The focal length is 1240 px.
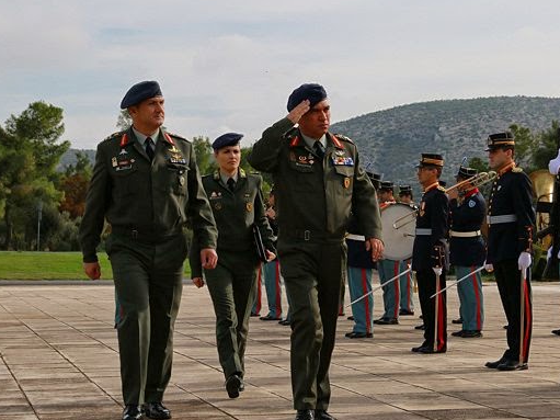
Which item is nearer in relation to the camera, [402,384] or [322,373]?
[322,373]

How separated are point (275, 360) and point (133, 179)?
14.3 feet

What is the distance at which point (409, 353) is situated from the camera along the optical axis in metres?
12.6

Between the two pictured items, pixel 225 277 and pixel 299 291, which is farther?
pixel 225 277

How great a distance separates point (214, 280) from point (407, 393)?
5.53 ft

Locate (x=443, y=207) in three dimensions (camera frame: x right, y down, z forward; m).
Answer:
(1.73, -0.02, 13.11)

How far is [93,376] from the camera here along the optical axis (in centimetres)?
1047

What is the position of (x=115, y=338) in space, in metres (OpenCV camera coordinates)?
(-1.92, 1.50, 14.55)

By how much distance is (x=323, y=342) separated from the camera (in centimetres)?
787

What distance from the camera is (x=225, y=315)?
939 cm

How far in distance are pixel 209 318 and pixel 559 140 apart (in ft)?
27.8

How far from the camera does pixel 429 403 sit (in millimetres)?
8691

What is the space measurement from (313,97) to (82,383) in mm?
3549

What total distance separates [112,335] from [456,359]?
4894mm

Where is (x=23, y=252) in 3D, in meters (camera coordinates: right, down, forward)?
(-12.08, 2.01, 58.92)

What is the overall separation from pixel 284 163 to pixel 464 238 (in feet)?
26.5

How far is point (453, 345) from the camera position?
13479 mm

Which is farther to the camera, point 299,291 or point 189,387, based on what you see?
point 189,387

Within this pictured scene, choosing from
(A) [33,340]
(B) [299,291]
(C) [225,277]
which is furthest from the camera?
(A) [33,340]

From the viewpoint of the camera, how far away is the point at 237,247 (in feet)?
31.5

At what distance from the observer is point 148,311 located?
7.94m

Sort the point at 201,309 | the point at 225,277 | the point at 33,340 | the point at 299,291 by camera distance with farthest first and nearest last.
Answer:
the point at 201,309
the point at 33,340
the point at 225,277
the point at 299,291

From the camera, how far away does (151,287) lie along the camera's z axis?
8110 mm
